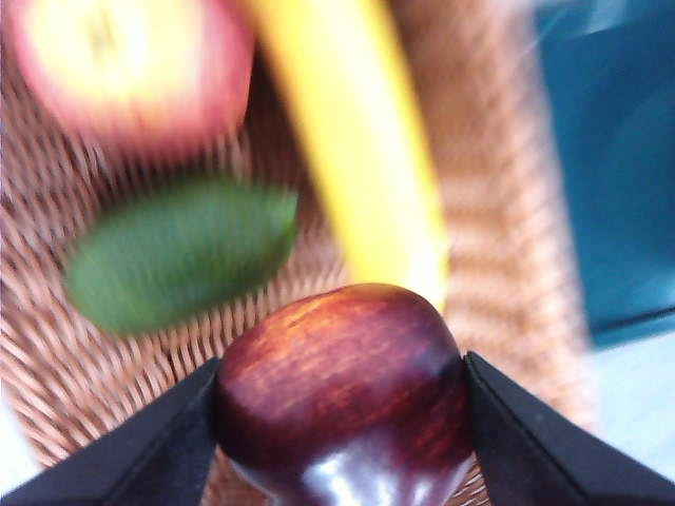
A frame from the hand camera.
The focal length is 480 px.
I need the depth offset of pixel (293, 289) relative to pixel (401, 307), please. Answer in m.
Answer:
0.111 metres
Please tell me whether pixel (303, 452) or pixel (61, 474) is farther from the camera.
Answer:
Pixel (303, 452)
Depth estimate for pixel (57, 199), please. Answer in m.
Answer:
0.196 metres
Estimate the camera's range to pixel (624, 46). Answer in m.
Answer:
0.206 metres
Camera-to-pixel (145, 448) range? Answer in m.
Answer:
0.081 metres
